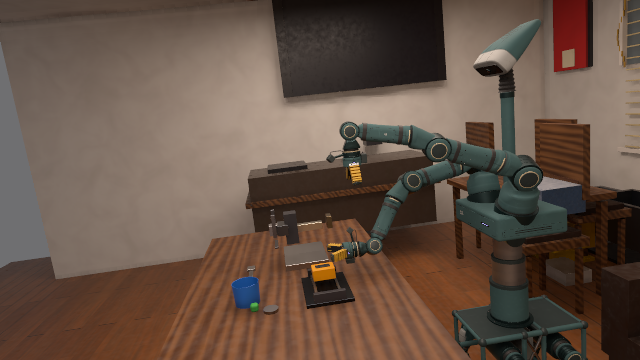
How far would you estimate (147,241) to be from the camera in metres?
4.68

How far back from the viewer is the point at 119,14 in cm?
428.7

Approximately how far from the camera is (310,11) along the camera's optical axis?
4.37 m

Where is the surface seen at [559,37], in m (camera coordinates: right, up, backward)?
(2.629, 1.564, -4.540)

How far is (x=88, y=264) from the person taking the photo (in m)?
4.64

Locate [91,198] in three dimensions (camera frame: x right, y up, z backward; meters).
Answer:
(-2.508, -0.203, -4.538)

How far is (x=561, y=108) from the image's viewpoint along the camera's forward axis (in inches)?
186.17

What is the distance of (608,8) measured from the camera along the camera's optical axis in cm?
392.3

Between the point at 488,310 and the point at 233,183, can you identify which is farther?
the point at 233,183

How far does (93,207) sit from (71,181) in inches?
14.04

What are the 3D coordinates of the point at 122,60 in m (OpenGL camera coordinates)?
(-2.082, 1.260, -4.359)

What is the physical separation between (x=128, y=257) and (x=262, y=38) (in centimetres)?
287.4

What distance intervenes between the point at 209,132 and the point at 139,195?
3.439 feet

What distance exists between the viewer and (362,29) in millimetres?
4466

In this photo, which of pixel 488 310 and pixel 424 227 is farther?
pixel 424 227

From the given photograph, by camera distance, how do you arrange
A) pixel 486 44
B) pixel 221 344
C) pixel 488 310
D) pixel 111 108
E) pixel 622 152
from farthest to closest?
pixel 486 44
pixel 111 108
pixel 622 152
pixel 488 310
pixel 221 344

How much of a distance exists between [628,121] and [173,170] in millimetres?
4593

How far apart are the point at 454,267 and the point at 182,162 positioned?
303.8cm

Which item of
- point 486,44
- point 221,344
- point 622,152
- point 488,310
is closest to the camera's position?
point 221,344

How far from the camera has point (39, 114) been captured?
14.251ft

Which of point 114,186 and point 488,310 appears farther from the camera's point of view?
point 114,186

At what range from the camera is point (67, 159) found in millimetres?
4446

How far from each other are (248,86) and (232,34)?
567mm
